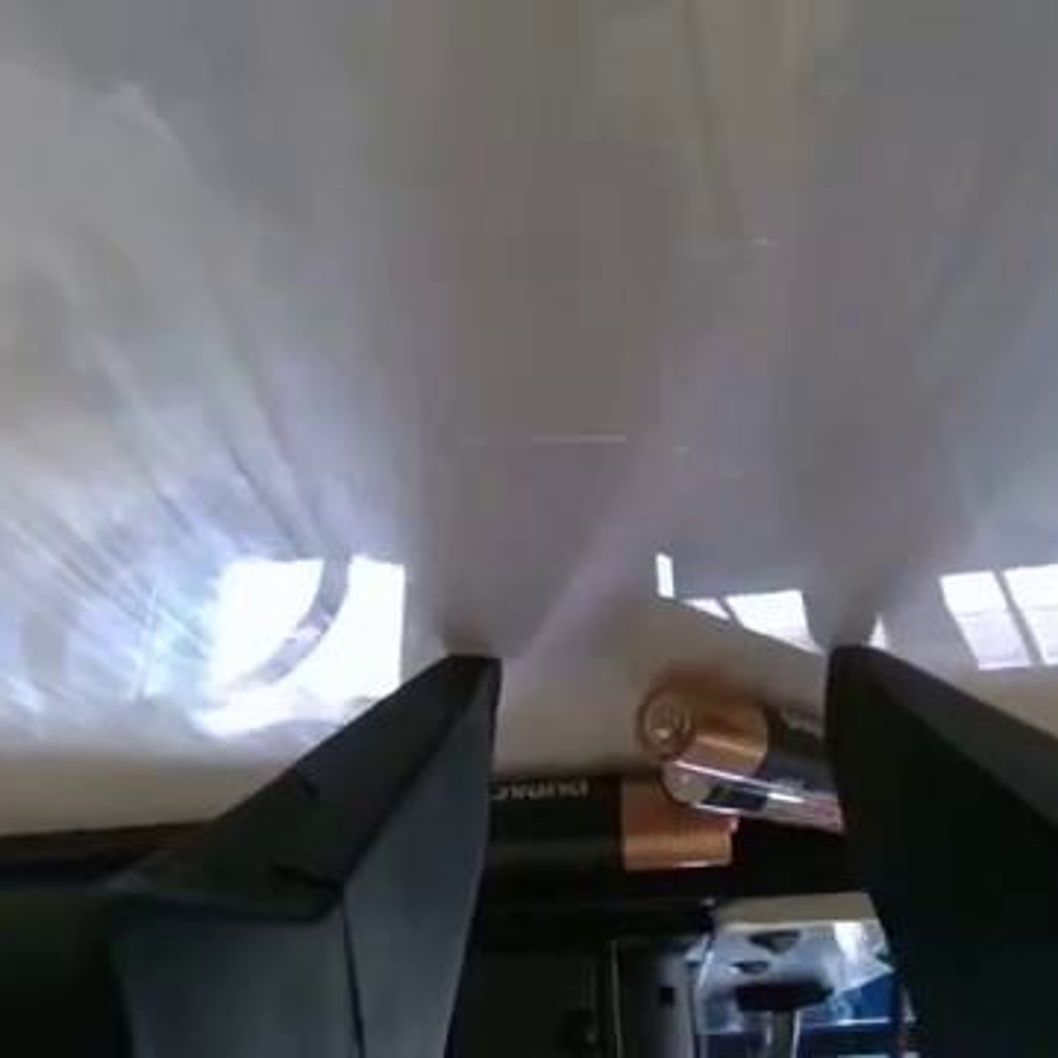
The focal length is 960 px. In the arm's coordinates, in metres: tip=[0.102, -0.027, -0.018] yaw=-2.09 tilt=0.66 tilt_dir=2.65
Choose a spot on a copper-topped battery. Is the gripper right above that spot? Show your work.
Copper-topped battery: at (712, 762)
Where the gripper would land: (662, 688)
Gap right in the image ≈ 0.006 m
Gap up in the image ≈ -0.007 m
Image right, in the arm's axes = (cos(yaw), sin(yaw)) = (cos(-2.09), sin(-2.09)) = (-0.496, -0.868)
Image up, in the arm's axes = (-sin(yaw), cos(yaw)) = (0.868, -0.496)
Move = gap right × image right + gap up × image up = 0.006 × (-0.496, -0.868) + (-0.007) × (0.868, -0.496) = (-0.009, -0.002) m
New position = tip + move = (0.102, -0.027) + (-0.009, -0.002) = (0.093, -0.029) m
Length of the move = √((-0.009)² + (-0.002)²) = 0.009 m
Lined up (within 0.02 m)? 0.009 < 0.02, so yes
